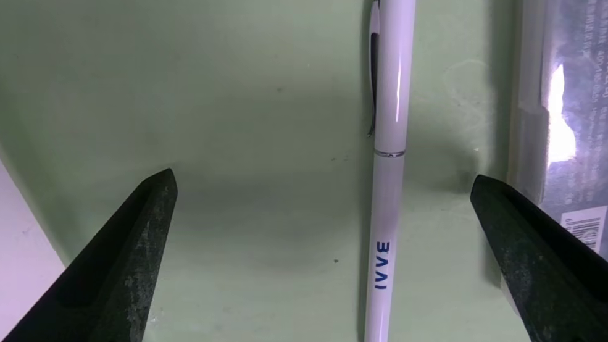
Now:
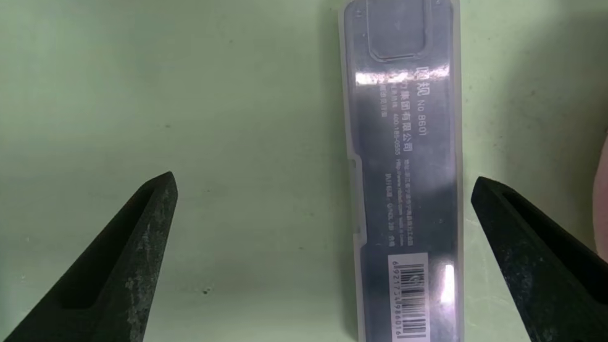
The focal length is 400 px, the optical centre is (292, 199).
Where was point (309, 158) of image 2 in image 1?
[463, 108]
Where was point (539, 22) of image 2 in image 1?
out of view
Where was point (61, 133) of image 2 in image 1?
[153, 110]
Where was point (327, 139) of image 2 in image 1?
[487, 83]
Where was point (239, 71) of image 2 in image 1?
[379, 6]
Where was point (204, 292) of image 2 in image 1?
[337, 261]
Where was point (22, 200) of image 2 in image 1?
[118, 192]
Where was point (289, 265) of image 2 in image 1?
[431, 225]
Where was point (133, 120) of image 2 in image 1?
[243, 83]
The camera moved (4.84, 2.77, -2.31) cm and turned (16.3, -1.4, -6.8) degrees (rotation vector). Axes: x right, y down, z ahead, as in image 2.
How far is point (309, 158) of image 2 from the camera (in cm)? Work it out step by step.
In image 1: (463, 108)
Lens distortion: small
Corrected for the turn = (463, 108) rotated by (-16.3, 1.4, 6.8) degrees = (475, 244)
Shift in x = 475 - 309 = 166 px
Pixels from centre = 475 - 292 = 183 px
Depth = (focal length * move right - pixels from centre * move ahead) / shift = (400 * 4.84 - 183 * (-2.31)) / 166 = (1936 - (-422.73)) / 166 = 2358.73 / 166 = 14.2 cm
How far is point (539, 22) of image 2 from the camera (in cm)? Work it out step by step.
In image 1: out of view, so can't triangulate
Estimated depth ≈ 12.7 cm
